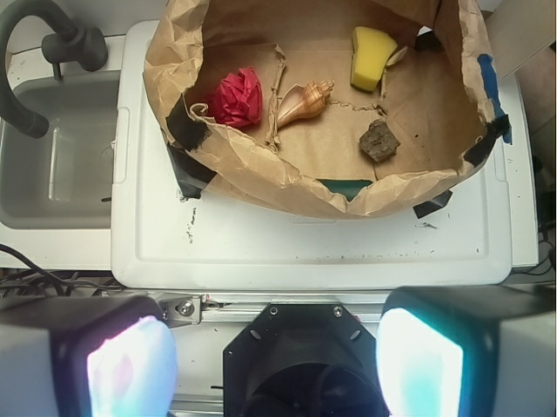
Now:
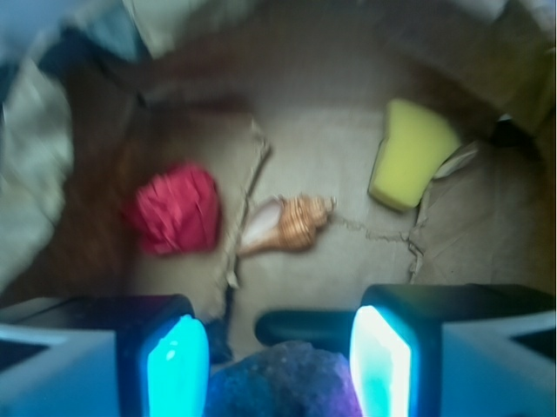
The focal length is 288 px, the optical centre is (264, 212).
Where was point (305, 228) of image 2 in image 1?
[320, 95]
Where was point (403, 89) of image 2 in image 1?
[361, 22]
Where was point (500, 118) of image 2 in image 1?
[418, 34]
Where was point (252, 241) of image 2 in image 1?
[286, 114]
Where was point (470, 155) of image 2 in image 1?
[404, 50]
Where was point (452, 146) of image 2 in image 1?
[393, 46]
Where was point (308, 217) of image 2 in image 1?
[320, 89]
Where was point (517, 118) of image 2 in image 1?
[423, 22]
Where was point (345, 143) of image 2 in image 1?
[331, 58]
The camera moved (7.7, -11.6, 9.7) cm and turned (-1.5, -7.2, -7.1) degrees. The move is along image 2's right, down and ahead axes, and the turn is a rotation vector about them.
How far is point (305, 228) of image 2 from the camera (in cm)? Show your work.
Match in image 1: (320, 95)
Lens distortion: small
Corrected for the turn = (320, 95) rotated by (1.5, 7.2, 7.1) degrees = (375, 92)
Disparity in y = 92 - 228 = -136 px
Pixels from centre = 92 - 212 = -120 px
Depth = (focal length · move down - pixels from centre · move ahead) / disparity = (288 · (-11.6) - (-120) · 9.7) / (-136) = (-3340.8 - (-1164)) / (-136) = -2176.8 / (-136) = 16.0 cm
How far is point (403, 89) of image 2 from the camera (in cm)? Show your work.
Match in image 1: (361, 22)
Lens distortion: too large to triangulate
Depth ≈ 17.2 cm
